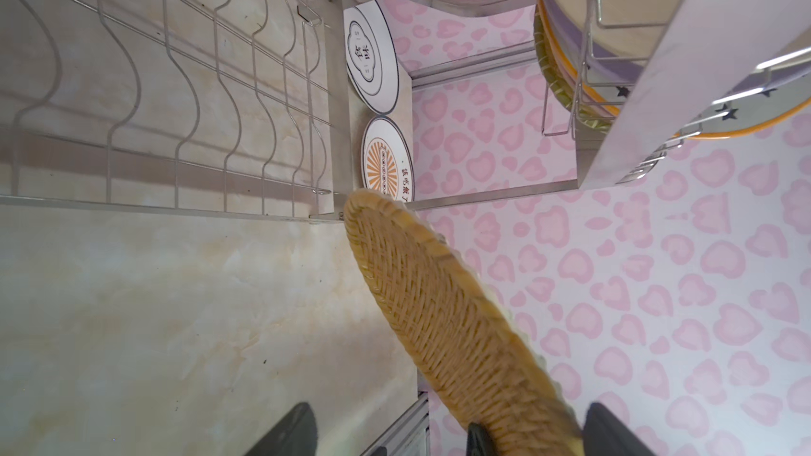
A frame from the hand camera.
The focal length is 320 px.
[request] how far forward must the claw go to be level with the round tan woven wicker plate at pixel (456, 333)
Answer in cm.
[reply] Roughly 5.3 centimeters
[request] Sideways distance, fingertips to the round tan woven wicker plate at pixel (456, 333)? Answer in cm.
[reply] 0.6 centimeters to the right
